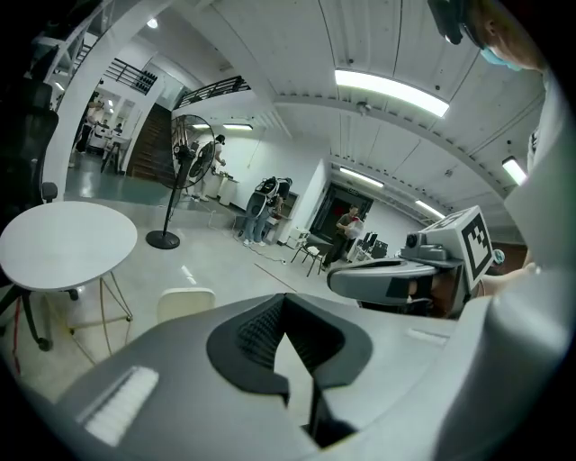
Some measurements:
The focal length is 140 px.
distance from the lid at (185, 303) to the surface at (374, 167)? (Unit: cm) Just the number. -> 410
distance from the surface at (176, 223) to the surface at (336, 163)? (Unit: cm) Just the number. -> 385
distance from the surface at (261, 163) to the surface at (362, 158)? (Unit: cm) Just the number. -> 259
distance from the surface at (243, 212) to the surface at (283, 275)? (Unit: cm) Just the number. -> 203
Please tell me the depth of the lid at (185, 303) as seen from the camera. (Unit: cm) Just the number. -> 32
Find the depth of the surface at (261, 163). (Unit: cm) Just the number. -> 340
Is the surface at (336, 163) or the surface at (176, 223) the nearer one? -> surface at (176, 223)
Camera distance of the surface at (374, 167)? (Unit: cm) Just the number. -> 294
